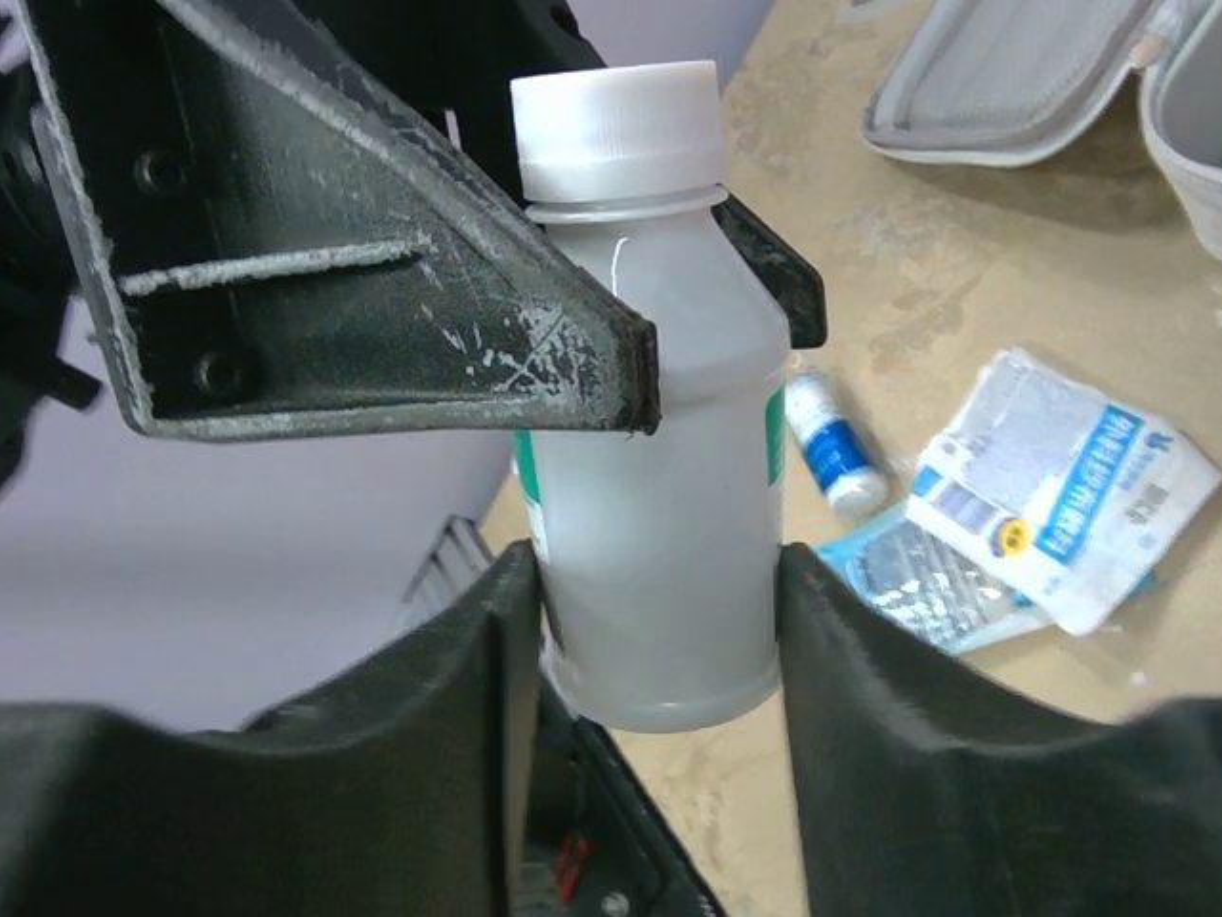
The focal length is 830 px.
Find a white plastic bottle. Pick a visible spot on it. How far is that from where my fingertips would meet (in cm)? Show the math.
Where the fingertips would meet: pixel (661, 557), depth ≈ 15.0 cm
White plastic bottle: pixel (655, 478), depth ≈ 11.5 cm
Ahead = object depth - fingertip depth = 11.5 - 15.0 = -3.5 cm
Right of the fingertips ≈ 0.0 cm
Down from the fingertips ≈ -1.4 cm
Straight-line distance = √(ahead² + right² + down²) = √((-3.5)² + 0.0² + (-1.4)²) = 3.8 cm
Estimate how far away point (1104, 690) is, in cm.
34.4
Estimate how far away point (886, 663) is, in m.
0.089
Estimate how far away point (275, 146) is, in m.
0.111
